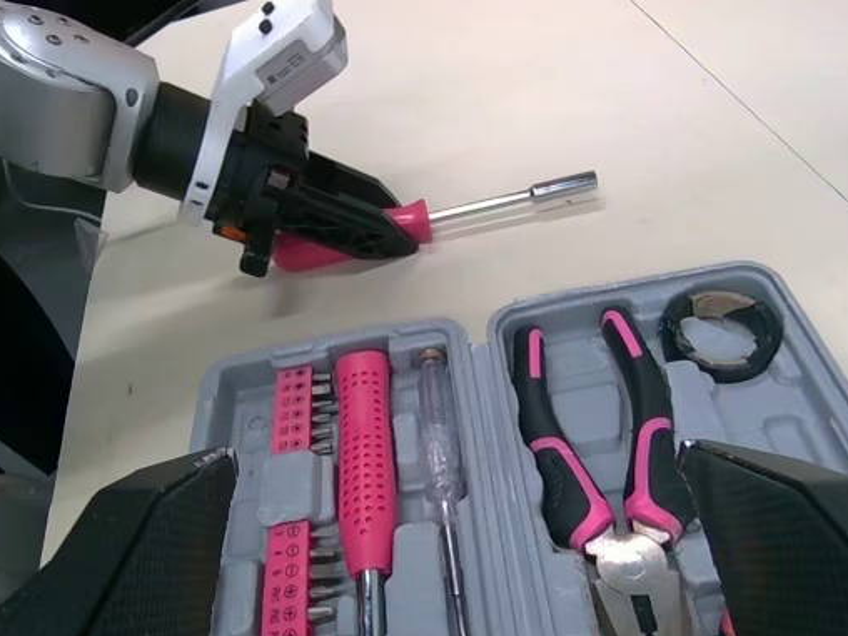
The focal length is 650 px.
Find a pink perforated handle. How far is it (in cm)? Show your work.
Position in the image: (368, 468)
Edge pixels: (340, 464), (393, 463)
Span in the image = √((393 - 340)² + (464 - 463)²) = 53 px
Physical span ≈ 2.1 cm
Depth = focal length × physical span / span in the image = 650 × 2.1 / 53 = 25.8 cm
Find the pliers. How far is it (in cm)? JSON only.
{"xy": [638, 600], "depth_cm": 20.0}
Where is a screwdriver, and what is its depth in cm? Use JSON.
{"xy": [434, 384], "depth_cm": 26.8}
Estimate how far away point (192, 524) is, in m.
0.082
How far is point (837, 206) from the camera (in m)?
0.308
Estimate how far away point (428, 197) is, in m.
0.370
